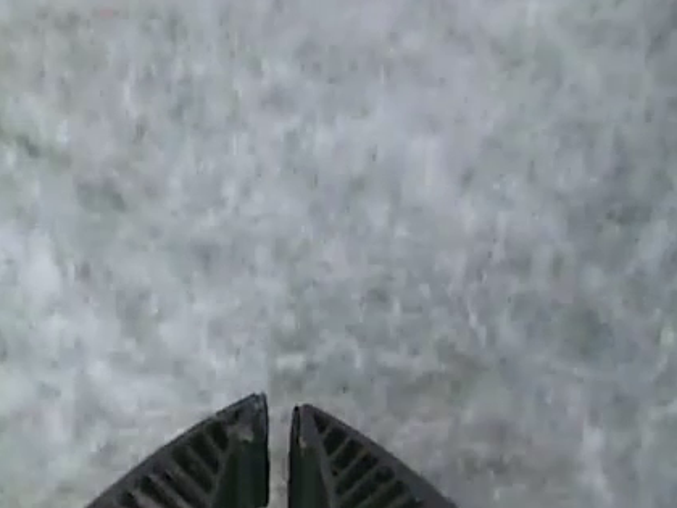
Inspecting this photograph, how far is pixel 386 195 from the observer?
14.0 cm

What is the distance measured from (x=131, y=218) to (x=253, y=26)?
1.75 inches

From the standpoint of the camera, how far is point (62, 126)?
140 millimetres

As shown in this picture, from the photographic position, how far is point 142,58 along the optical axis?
0.143 meters

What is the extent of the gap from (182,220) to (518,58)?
7.2cm

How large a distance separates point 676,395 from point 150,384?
9.7cm

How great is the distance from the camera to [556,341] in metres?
0.135

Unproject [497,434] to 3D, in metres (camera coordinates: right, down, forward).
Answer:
(0.029, 0.033, 0.131)

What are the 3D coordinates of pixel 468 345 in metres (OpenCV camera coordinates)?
(0.024, 0.017, 0.134)

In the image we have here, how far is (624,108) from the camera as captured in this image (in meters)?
0.143

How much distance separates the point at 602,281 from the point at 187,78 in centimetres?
8.8

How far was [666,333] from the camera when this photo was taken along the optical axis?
0.443 feet

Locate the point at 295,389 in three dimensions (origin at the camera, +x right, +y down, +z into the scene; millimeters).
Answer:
(-8, 25, 133)

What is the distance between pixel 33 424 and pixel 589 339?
0.339ft

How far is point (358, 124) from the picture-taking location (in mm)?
142

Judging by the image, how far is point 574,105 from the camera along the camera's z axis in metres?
0.143

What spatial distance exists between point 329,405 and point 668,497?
0.064 meters

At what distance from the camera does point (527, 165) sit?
0.141 m
